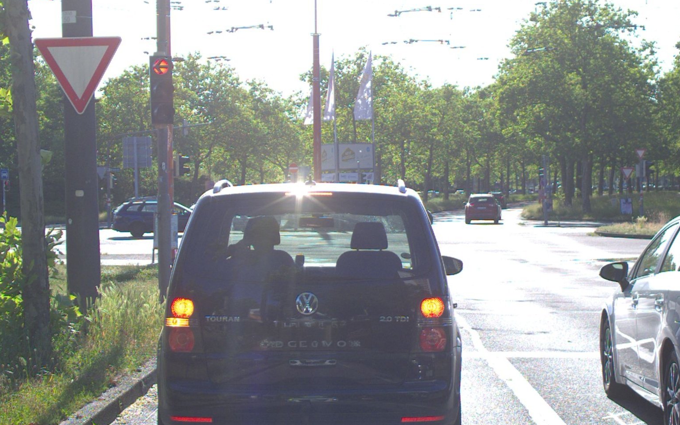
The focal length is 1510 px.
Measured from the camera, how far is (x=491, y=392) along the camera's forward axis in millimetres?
11980

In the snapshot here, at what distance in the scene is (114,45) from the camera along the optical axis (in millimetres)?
14550

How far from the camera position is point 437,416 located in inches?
313

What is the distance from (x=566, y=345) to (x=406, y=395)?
333 inches

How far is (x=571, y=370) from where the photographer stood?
45.1 ft

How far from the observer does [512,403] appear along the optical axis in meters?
11.5

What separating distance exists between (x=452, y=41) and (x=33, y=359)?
25.6 metres

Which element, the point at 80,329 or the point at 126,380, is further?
the point at 80,329

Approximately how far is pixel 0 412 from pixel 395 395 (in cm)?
260

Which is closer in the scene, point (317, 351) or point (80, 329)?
point (317, 351)

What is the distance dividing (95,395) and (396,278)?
98.6 inches

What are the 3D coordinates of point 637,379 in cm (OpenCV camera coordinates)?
(220, 123, 1113)

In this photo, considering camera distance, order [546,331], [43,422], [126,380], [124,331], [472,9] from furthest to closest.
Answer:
[472,9]
[546,331]
[124,331]
[126,380]
[43,422]

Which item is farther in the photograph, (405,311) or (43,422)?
(43,422)

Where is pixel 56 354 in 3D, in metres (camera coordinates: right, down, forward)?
(-2.29, 1.14, 12.20)

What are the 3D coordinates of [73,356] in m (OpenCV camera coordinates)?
(-2.13, 1.14, 12.12)

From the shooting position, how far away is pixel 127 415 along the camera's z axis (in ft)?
34.5

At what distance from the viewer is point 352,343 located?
801cm

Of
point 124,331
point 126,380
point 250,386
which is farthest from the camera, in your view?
point 124,331

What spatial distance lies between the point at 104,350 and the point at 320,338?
5.34 m

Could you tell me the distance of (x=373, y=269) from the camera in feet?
26.4

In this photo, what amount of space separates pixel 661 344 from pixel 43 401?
13.3ft

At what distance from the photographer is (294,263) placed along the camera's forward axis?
9.68m
